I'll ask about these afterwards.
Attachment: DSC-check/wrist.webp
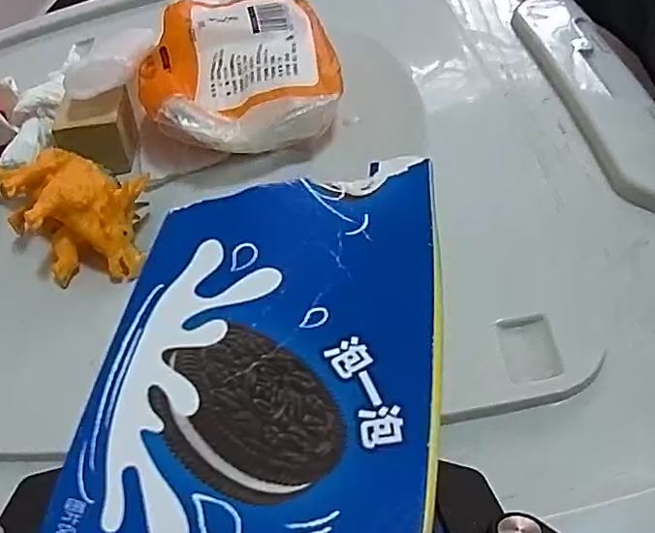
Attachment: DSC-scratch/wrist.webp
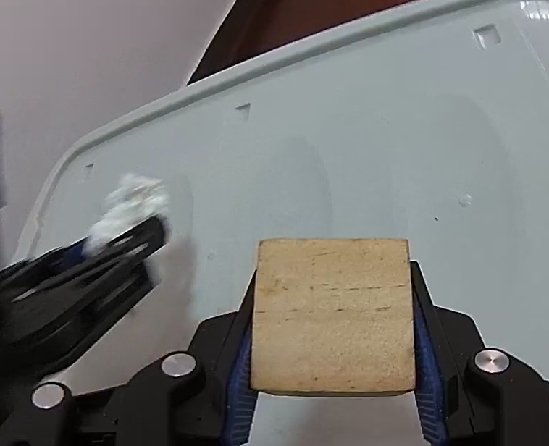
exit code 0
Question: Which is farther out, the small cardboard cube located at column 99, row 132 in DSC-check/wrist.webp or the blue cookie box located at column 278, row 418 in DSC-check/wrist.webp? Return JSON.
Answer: {"value": "small cardboard cube"}

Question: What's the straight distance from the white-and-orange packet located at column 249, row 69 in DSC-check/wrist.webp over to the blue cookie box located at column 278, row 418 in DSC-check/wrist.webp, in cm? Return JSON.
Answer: {"value_cm": 22.5}

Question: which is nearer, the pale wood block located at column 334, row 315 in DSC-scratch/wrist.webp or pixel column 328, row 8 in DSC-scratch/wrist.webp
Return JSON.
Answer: {"value": "pale wood block located at column 334, row 315 in DSC-scratch/wrist.webp"}

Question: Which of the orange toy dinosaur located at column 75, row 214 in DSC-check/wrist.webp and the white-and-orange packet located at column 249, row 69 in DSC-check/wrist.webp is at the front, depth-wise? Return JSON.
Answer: {"value": "orange toy dinosaur"}

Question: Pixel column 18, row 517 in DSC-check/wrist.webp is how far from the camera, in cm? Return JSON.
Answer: {"value_cm": 7.8}

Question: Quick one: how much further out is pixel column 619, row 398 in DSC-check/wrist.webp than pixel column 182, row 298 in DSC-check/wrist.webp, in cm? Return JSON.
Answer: {"value_cm": 7.1}

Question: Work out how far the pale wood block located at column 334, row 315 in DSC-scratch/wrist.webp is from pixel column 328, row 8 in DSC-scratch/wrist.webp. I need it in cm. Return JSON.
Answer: {"value_cm": 134.0}

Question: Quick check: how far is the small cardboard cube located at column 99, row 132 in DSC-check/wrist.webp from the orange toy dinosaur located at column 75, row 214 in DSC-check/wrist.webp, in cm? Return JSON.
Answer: {"value_cm": 6.1}

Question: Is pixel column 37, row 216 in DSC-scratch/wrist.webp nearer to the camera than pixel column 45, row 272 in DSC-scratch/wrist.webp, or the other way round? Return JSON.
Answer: {"value": "pixel column 45, row 272 in DSC-scratch/wrist.webp"}

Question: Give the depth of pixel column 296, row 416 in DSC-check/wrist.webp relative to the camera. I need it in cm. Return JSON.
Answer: {"value_cm": 8.2}

